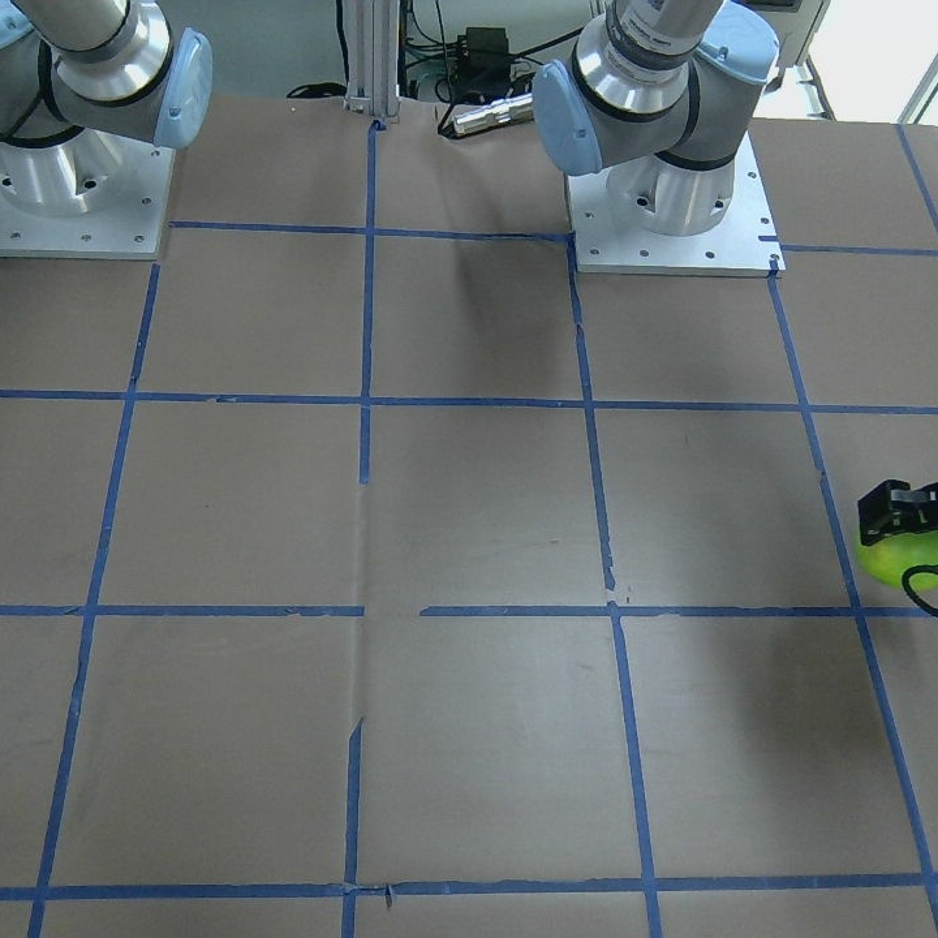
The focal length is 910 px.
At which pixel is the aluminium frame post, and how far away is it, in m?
(373, 87), 1.158 m
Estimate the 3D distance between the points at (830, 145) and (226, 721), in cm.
105.4
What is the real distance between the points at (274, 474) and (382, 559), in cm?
14.4
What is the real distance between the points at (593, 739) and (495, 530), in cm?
22.0
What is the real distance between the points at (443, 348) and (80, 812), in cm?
58.1
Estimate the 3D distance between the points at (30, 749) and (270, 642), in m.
0.218
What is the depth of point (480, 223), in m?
1.106
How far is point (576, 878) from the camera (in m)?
0.745
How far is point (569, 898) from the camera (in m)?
0.738
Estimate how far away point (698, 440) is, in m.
0.960
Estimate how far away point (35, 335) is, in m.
0.991
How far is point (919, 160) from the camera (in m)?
1.204
